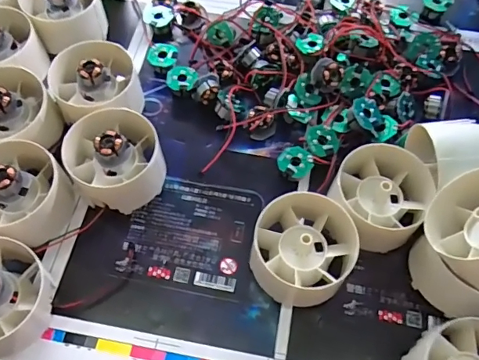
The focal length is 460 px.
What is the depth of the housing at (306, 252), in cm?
24.8
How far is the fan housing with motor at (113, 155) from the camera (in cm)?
26.6
